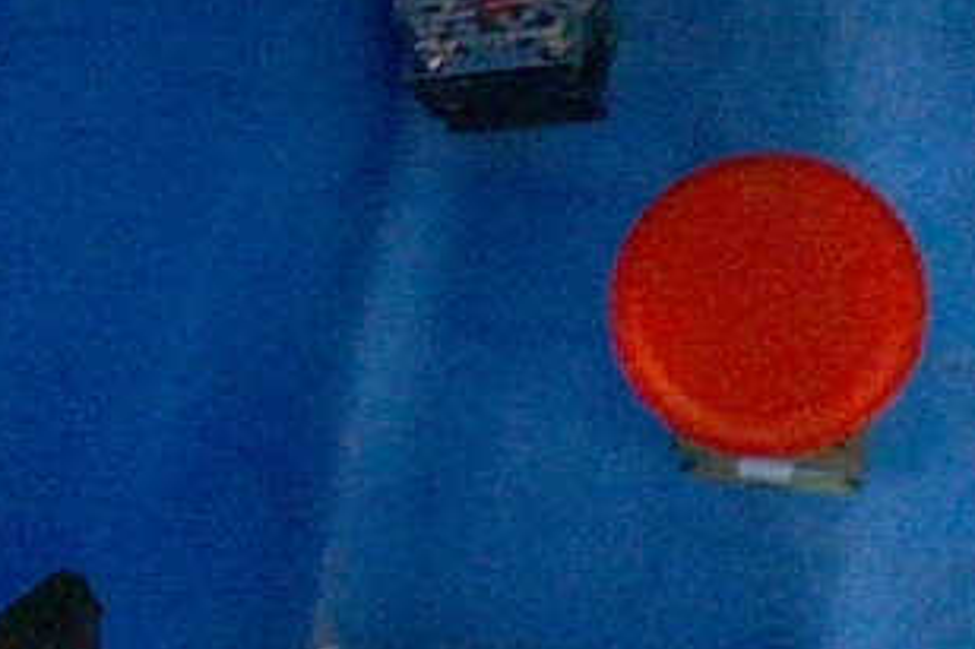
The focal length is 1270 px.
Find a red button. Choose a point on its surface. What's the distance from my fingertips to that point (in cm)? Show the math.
Where the fingertips would meet: at (598, 602), depth ≈ 10.2 cm
Red button: at (770, 302), depth ≈ 15.3 cm
Ahead = object depth − fingertip depth = 15.3 − 10.2 = 5.1 cm
Right of the fingertips ≈ 2.5 cm
Down from the fingertips ≈ -2.5 cm
Distance = √(ahead² + right² + down²) = √(5.1² + 2.5² + (-2.5)²) = 6.2 cm
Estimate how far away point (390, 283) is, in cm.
23.5
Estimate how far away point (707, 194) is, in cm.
15.8
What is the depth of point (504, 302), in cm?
23.0
